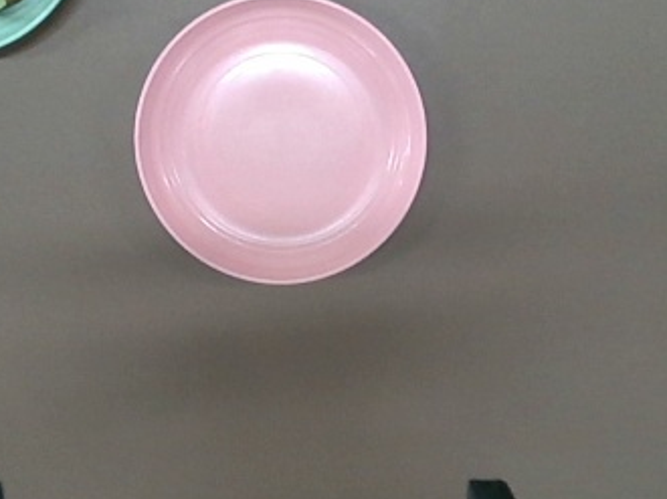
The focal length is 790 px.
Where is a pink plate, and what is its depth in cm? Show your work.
Position in the image: (277, 138)
Endpoints: (136, 139), (425, 139)
Size in the image = 425 - 136 = 289 px
Real size ~ 19.6 cm
Depth = focal length * real size / size in the image = 790 * 19.6 / 289 = 53.6 cm
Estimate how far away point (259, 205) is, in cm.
55.5
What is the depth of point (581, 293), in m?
0.571
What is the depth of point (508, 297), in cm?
57.2
